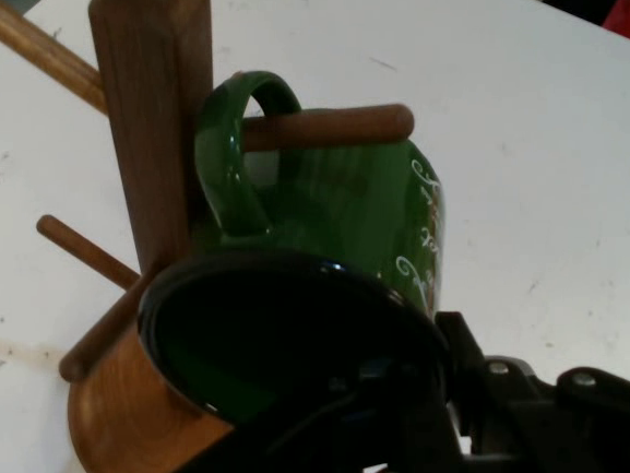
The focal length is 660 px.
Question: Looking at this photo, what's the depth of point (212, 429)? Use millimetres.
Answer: Depth: 410 millimetres.

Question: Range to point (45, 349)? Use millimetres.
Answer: About 436 millimetres from the camera.

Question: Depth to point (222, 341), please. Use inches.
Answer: About 7.8 inches.

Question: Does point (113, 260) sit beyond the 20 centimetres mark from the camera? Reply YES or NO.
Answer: YES

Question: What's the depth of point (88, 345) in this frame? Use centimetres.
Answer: The camera is 19.6 centimetres from point (88, 345).

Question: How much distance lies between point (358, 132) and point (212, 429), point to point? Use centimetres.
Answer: About 29.4 centimetres, straight-line.

